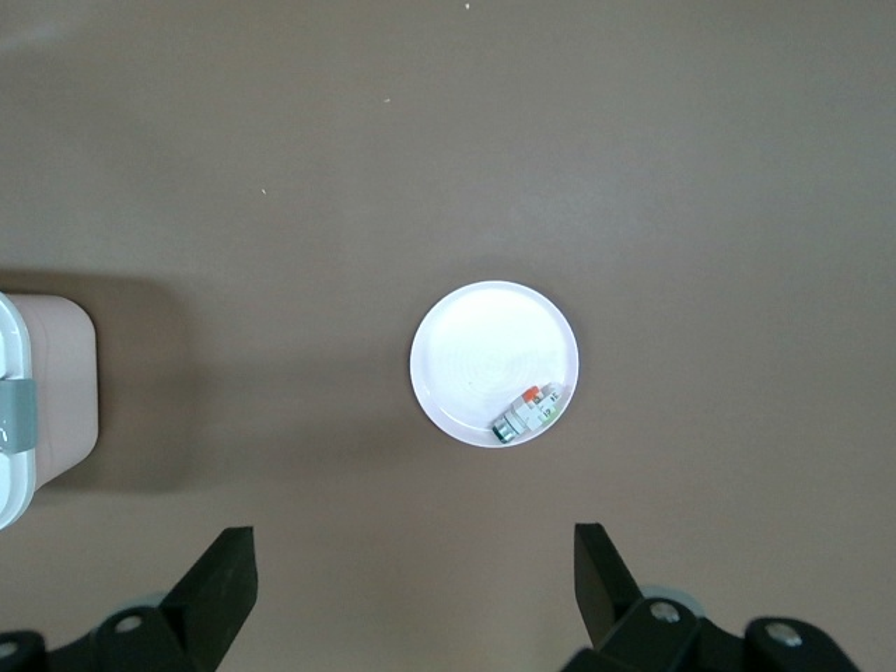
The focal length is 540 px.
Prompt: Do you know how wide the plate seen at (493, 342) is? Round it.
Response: 0.18 meters.

